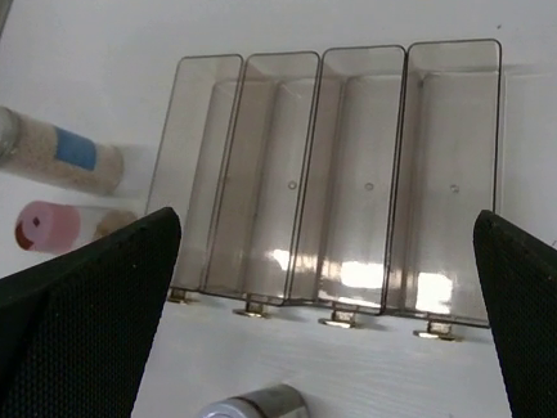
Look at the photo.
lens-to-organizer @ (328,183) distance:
48.9 cm
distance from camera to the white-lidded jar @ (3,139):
44.7 cm
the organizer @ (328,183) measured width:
23.6 cm
